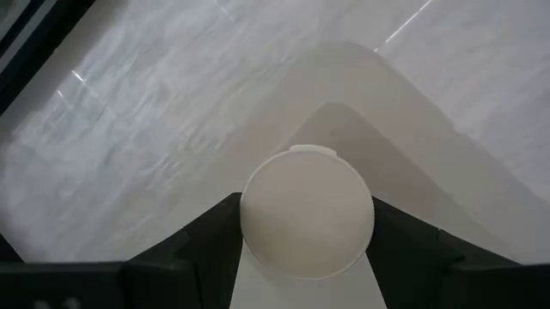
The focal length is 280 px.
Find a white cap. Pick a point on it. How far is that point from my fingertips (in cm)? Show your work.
Where the fingertips would meet: at (303, 205), depth ≈ 11.0 cm
White cap: at (308, 209), depth ≈ 9.5 cm
Ahead = object depth - fingertip depth = 9.5 - 11.0 = -1.5 cm
Right of the fingertips ≈ 0.0 cm
Down from the fingertips ≈ -0.1 cm
Straight-line distance = √(ahead² + right² + down²) = √((-1.5)² + 0.0² + (-0.1)²) = 1.5 cm
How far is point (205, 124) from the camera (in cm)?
18.1
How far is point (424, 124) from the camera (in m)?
0.16
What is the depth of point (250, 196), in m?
0.10
